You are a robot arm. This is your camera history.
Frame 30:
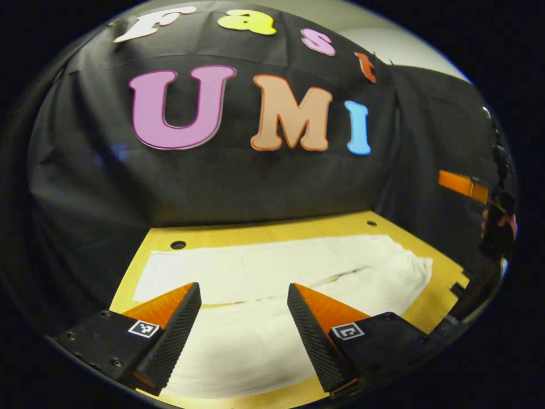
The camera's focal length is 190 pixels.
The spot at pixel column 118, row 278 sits 44 cm from the camera.
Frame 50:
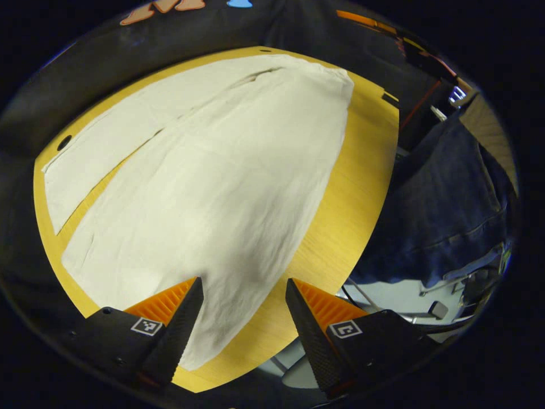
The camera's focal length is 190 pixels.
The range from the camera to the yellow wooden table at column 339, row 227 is 18 cm.
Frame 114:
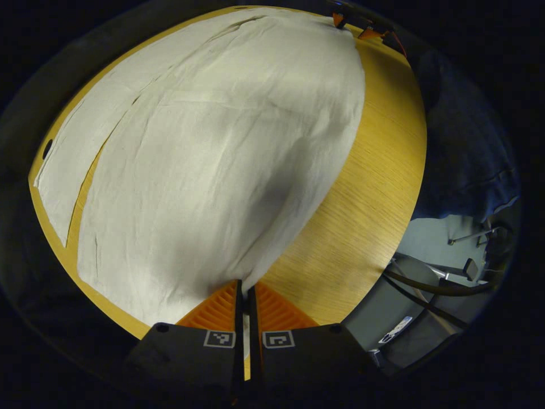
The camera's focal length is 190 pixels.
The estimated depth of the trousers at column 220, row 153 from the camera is 13 cm.
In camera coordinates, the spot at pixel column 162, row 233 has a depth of 12 cm.
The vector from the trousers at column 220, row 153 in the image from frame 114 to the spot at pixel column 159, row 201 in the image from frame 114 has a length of 7 cm.
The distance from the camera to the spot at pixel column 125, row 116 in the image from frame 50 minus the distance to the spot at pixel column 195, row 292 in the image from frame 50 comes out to 10 cm.
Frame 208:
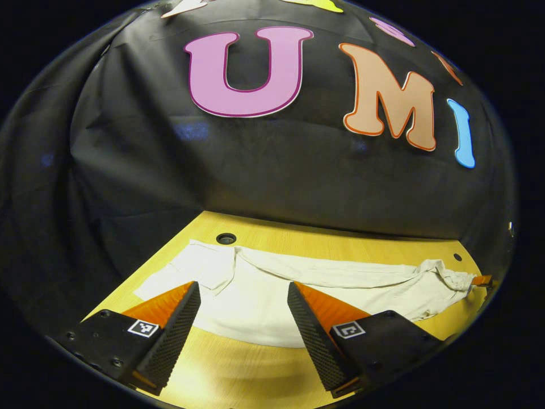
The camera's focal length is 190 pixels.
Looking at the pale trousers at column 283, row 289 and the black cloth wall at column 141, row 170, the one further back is the black cloth wall.
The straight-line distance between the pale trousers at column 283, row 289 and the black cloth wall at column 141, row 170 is 52 cm.
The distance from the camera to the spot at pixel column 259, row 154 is 41 cm.
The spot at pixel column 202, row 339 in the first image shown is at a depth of 21 cm.
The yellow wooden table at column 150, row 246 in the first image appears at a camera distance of 45 cm.
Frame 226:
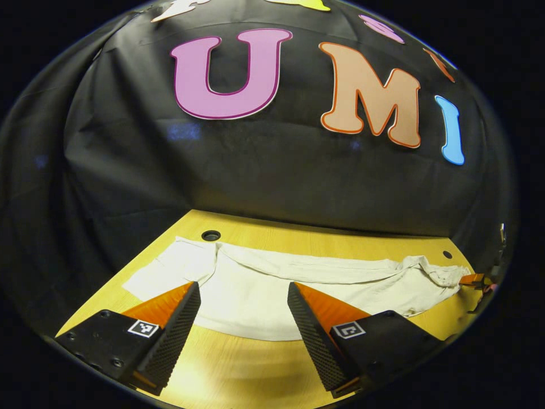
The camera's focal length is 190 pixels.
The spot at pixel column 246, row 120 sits 37 cm from the camera.
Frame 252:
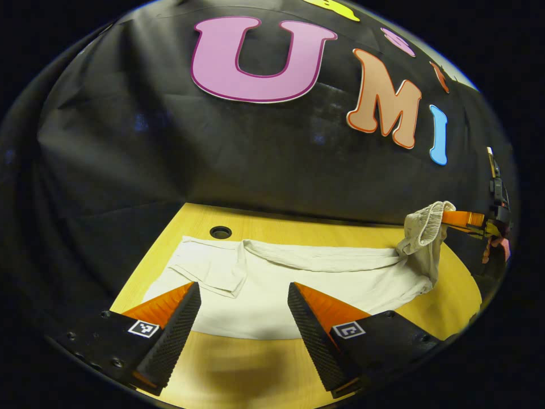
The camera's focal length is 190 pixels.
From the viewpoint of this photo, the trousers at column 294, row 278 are 31 cm away.
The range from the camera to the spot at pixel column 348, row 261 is 38 cm.
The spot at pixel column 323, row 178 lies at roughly 46 cm from the camera.
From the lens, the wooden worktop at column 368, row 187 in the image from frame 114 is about 13 cm away.
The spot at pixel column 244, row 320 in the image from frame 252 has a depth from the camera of 21 cm.
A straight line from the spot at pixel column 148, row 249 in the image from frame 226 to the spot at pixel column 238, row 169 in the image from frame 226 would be 33 cm long.
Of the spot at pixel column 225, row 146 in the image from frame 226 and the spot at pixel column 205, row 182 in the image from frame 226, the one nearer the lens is the spot at pixel column 225, row 146 in the image from frame 226.
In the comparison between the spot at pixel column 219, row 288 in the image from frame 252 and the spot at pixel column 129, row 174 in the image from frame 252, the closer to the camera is the spot at pixel column 219, row 288 in the image from frame 252.
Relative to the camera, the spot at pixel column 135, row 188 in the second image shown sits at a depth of 17 cm.
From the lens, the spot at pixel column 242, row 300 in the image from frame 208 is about 27 cm away.
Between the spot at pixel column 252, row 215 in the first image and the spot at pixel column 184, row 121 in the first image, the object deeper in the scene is the spot at pixel column 252, row 215 in the first image.
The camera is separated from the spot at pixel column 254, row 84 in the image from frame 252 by 29 cm.
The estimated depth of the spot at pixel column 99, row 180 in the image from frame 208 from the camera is 37 cm.
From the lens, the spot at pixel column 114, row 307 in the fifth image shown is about 18 cm away.
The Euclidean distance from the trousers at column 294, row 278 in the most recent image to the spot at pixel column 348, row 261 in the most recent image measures 15 cm.
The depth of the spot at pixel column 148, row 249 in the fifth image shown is 37 cm.
